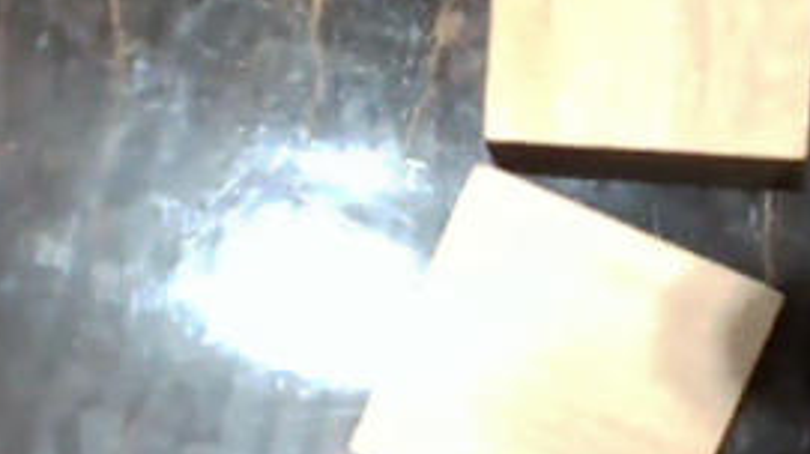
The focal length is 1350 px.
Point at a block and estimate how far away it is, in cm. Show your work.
Pixel: (563, 386)
Endpoints: (413, 309), (718, 445)
Span in the image = √((718 − 413)² + (445 − 309)²) = 334 px
Physical span ≈ 4.9 cm
Depth = focal length × physical span / span in the image = 1350 × 4.9 / 334 = 19.8 cm
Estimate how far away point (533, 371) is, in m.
0.200
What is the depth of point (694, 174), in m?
0.231
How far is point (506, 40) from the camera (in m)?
0.202
